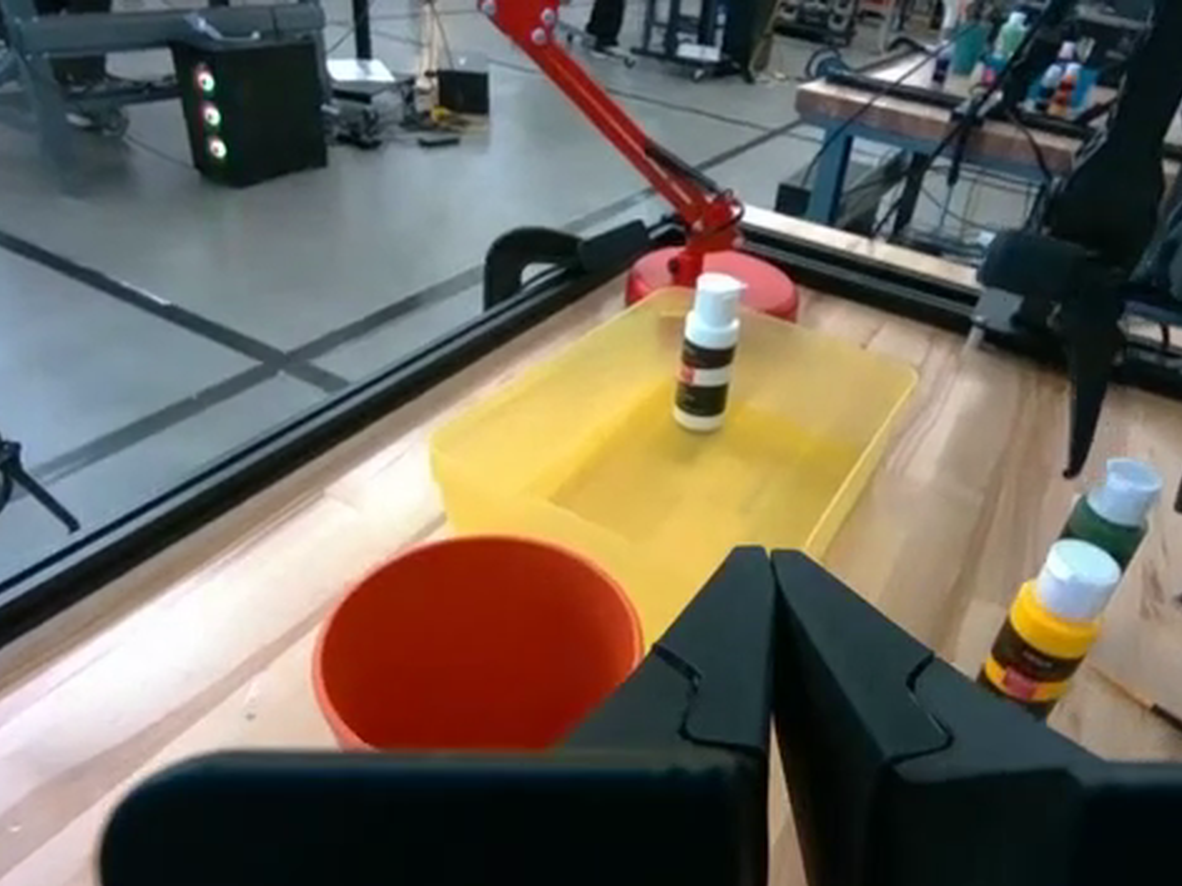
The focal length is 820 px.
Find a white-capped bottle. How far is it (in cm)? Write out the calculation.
Position in the image: (716, 309)
Edge pixels: (694, 430), (721, 275)
Apparent size = √((721 - 694)² + (430 - 275)²) = 157 px
Actual size ≈ 10.2 cm
Depth = focal length · actual size / apparent size = 820 · 10.2 / 157 = 53.3 cm
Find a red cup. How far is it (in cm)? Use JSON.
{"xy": [480, 638], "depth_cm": 26.7}
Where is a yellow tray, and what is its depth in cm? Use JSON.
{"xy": [570, 465], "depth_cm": 49.3}
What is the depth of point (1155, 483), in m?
0.374
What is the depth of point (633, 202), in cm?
350.1
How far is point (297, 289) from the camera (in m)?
2.438
